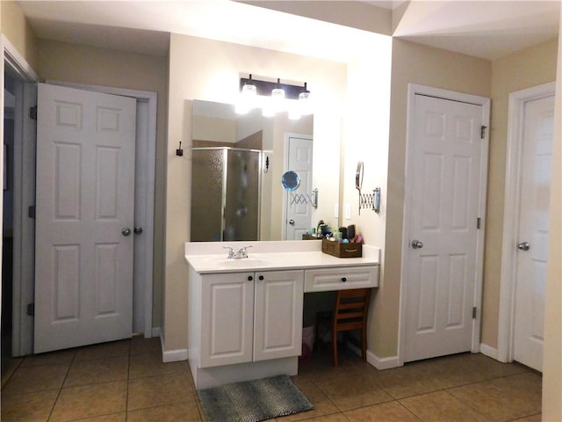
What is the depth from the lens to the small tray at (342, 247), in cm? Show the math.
Edge pixels: (321, 247), (362, 251)
Physical size across the line of sight ≈ 31.2 cm
Apparent size = √((362 - 321)² + (251 - 247)²) = 41 px
Focal length ≈ 370 px
Depth = focal length · physical size / apparent size = 370 · 31.2 / 41 = 281.6 cm
